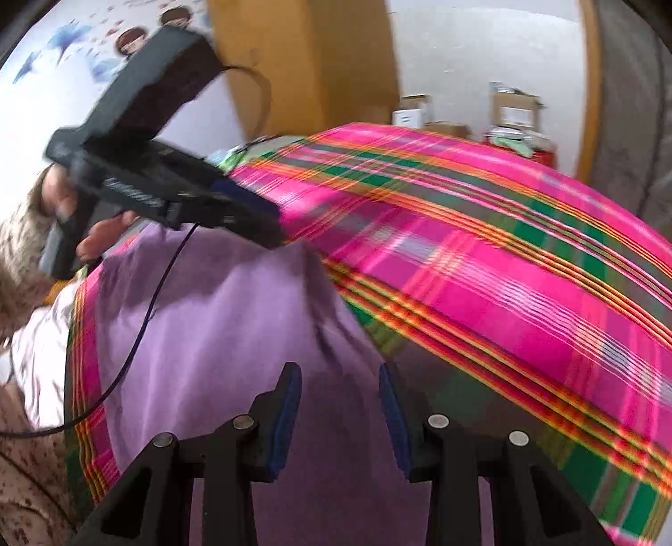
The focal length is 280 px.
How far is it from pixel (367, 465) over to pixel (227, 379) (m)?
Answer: approx. 0.102 m
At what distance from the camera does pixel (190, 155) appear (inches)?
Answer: approx. 7.0 in
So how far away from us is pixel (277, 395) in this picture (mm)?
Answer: approx. 96 mm
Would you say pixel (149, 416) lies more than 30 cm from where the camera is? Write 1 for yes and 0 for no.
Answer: 0
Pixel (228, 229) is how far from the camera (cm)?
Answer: approx. 15.2 cm
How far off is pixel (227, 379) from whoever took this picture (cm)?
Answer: approx. 15.9 cm
